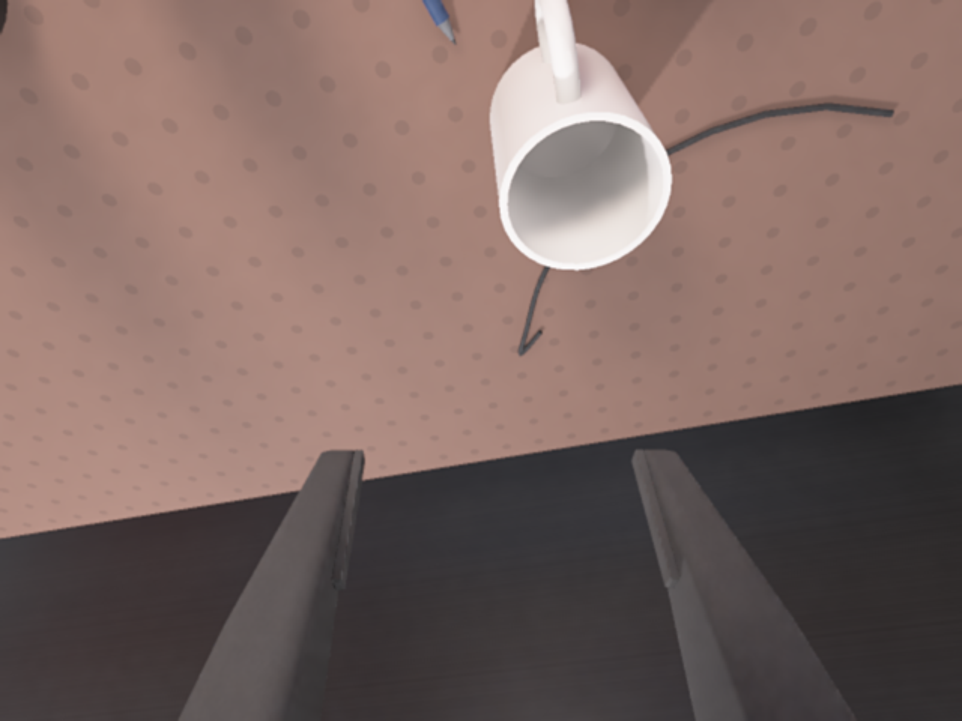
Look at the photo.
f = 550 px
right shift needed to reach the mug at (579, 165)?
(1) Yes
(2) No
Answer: 1
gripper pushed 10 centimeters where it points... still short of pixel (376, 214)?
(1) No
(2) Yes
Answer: 2
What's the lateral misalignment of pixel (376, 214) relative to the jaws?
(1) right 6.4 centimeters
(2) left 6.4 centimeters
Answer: 2
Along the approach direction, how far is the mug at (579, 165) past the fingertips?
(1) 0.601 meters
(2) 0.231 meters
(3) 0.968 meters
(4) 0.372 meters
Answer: 2
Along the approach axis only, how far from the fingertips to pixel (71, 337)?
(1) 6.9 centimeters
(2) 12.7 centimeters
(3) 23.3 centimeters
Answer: 3
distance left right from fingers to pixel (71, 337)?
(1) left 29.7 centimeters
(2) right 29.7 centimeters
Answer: 1
